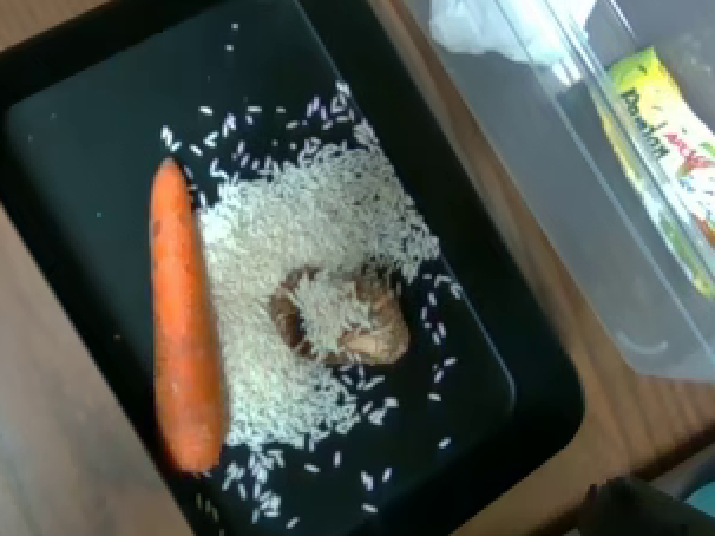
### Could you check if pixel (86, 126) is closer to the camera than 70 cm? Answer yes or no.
Yes.

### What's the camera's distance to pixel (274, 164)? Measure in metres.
0.364 m, roughly.

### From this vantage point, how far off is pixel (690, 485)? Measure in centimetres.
Roughly 44.0 cm from the viewpoint.

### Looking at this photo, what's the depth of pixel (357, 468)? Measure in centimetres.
I'd say 36.7 cm.

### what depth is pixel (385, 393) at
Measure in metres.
Roughly 0.376 m from the viewpoint.

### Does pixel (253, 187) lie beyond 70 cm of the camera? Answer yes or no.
No.

